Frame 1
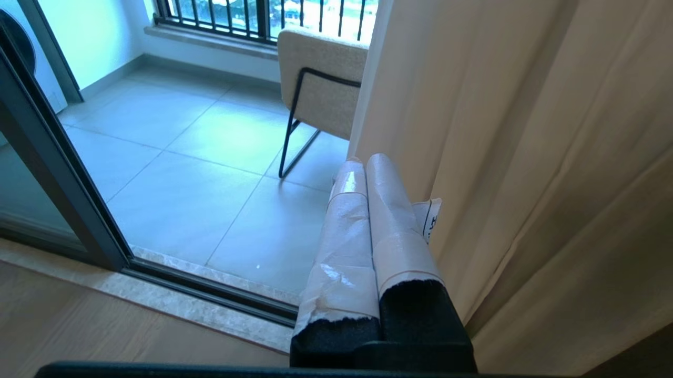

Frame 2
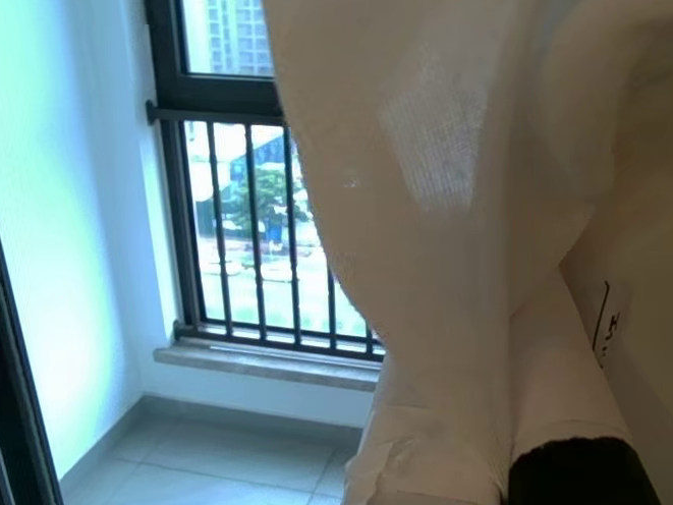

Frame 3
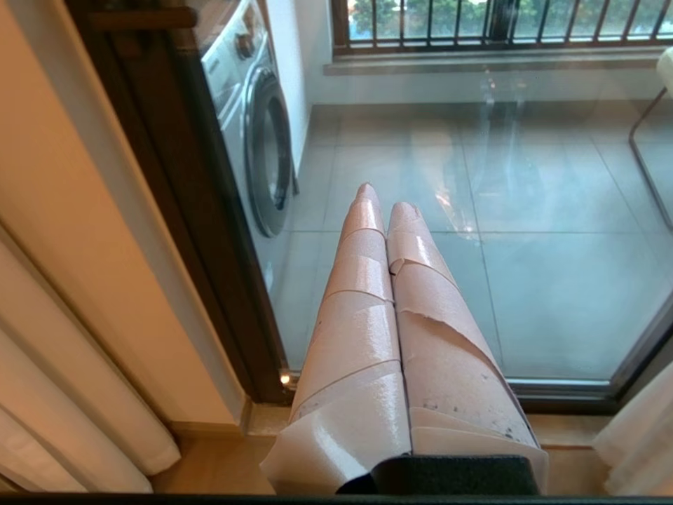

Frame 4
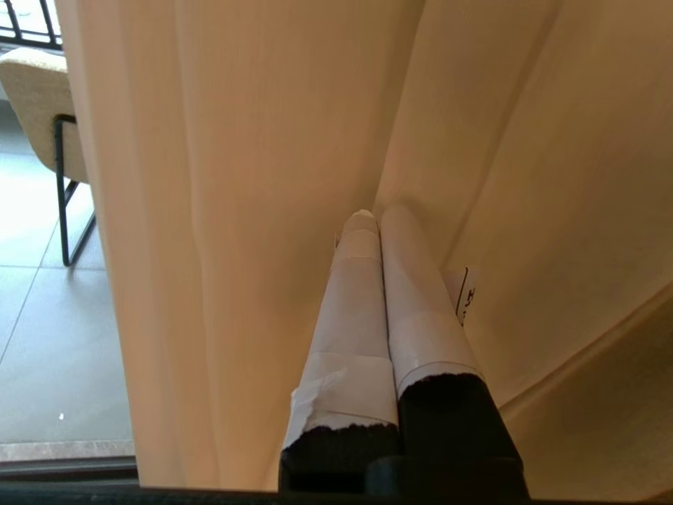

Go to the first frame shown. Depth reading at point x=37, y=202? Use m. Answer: About 1.09 m.
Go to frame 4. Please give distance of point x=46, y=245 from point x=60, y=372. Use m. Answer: About 0.50 m.
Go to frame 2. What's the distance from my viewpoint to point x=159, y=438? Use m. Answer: About 2.27 m.
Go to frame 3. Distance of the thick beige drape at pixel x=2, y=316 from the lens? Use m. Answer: About 0.67 m.
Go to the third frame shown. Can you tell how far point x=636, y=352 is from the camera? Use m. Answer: About 0.99 m.
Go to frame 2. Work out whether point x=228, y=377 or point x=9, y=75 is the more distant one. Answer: Point x=228, y=377.
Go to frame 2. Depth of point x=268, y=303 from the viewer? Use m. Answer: About 2.26 m.
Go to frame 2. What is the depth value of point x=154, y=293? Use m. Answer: About 2.18 m.
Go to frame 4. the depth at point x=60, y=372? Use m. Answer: About 1.34 m.
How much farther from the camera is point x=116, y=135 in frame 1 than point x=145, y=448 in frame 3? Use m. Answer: 0.77 m.
